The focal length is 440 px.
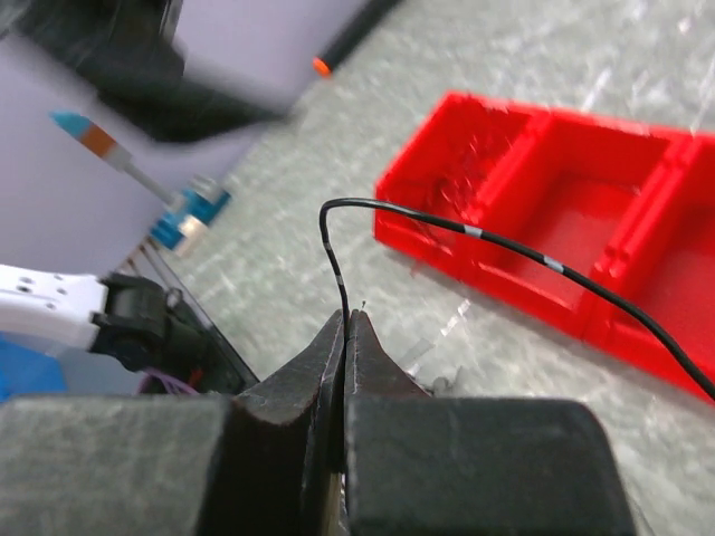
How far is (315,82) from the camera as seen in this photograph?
30.91 inches

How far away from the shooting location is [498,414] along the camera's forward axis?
0.107 ft

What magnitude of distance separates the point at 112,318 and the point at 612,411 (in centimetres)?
46.6

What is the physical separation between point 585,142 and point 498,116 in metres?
0.091

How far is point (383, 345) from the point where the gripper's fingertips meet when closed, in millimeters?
317

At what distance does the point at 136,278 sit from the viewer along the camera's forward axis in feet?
1.606

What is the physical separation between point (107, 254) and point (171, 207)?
0.151 metres

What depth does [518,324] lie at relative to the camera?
0.407 m

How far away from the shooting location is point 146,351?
47.2 cm

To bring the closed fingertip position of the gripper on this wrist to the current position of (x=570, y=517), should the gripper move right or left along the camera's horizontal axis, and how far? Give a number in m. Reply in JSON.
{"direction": "right", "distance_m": 0.019}

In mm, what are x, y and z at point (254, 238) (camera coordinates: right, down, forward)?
(-164, -40, 642)

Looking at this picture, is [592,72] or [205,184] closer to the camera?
[592,72]

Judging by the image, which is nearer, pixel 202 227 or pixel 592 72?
pixel 592 72

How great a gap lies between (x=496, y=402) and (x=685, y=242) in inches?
17.07

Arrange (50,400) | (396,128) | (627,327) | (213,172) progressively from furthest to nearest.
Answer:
(213,172) > (396,128) > (627,327) > (50,400)

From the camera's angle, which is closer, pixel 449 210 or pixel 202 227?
pixel 449 210

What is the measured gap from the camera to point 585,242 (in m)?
0.415

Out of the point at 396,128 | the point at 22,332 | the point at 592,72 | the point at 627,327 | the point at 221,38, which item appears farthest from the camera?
the point at 221,38

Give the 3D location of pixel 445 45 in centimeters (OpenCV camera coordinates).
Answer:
(12.1, -33.9, 67.1)

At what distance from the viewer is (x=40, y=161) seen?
61.4cm

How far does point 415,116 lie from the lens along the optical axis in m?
0.618

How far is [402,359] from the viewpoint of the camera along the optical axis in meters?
0.442

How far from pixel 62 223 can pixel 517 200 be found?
0.662m

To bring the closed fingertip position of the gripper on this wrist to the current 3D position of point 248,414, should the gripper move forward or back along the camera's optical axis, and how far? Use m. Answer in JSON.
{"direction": "back", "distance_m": 0.110}

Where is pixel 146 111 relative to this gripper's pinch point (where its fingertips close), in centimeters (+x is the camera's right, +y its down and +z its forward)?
(-10.3, -9.5, 6.5)

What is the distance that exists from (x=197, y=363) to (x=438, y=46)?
578 millimetres

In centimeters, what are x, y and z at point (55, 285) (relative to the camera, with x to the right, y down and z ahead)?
(-30.7, 1.9, 42.9)
